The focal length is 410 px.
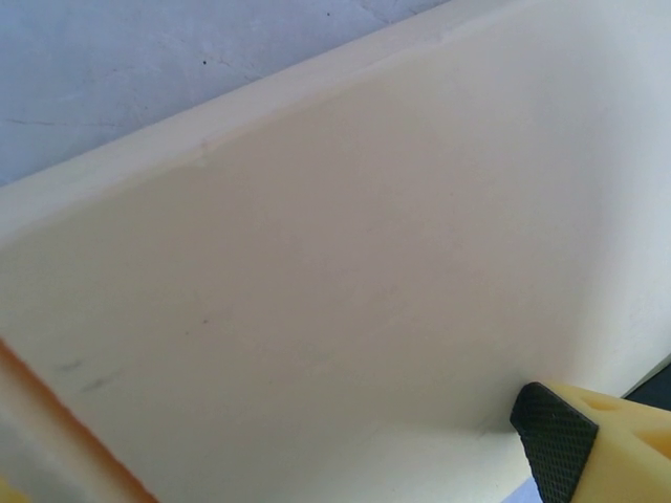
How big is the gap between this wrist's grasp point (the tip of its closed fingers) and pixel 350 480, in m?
0.02

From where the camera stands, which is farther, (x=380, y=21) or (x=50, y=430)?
(x=380, y=21)

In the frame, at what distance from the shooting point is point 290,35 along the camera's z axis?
0.08 metres

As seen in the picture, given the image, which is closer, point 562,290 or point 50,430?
point 50,430

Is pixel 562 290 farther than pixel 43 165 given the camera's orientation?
Yes

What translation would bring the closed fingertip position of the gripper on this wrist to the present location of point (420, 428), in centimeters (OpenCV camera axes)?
(2.2, 0.8, 0.8)

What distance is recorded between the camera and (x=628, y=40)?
0.11m

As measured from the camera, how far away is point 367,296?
0.08 m

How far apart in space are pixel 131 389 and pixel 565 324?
0.11 meters

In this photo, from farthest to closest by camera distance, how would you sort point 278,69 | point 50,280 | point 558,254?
point 558,254 → point 278,69 → point 50,280

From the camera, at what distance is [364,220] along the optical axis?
3.17 inches

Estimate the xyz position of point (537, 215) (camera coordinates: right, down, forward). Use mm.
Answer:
(51, -9, 100)

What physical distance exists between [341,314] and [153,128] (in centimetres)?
5.0

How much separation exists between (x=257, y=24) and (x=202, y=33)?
11 mm

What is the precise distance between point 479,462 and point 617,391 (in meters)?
0.05

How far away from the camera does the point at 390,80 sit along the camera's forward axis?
0.08m

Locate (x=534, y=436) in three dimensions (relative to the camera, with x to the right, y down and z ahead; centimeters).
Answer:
(4.3, 3.9, 8.7)

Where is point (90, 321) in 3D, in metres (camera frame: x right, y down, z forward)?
(-0.038, 0.011, 0.065)

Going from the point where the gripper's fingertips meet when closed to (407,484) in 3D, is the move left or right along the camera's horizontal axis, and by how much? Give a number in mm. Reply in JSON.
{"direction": "right", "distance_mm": 19}

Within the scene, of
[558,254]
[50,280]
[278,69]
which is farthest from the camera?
[558,254]

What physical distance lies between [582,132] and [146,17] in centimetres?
10.4

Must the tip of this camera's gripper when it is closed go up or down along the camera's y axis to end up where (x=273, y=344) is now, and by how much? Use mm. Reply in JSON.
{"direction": "up", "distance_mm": 17}

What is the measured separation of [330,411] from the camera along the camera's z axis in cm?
9.0

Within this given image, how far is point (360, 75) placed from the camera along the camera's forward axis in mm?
75

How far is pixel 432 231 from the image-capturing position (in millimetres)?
87

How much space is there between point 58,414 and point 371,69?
0.08 m

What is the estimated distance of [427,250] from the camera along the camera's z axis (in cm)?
8.7
